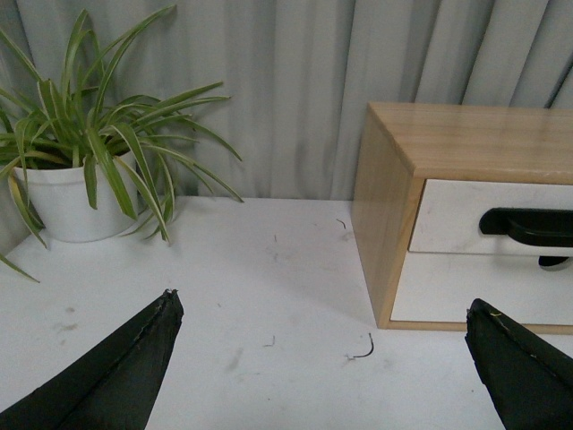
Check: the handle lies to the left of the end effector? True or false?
false
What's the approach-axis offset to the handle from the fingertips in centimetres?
Close to 20 cm.
